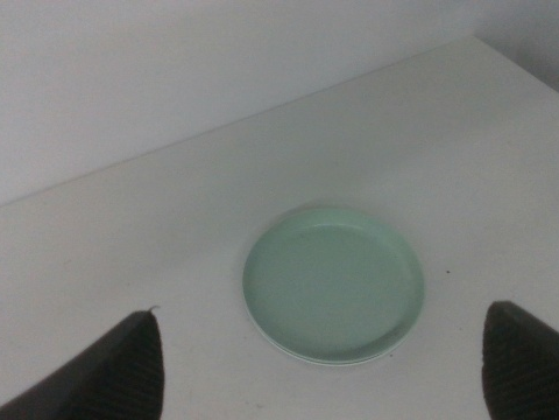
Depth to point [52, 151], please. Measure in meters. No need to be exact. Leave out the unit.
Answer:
0.63
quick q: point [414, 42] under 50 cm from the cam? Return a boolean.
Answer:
False
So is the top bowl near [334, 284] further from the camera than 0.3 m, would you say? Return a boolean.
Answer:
True
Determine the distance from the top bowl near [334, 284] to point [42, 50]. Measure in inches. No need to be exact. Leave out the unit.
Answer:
15
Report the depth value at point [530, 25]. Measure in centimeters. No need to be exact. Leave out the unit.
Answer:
95
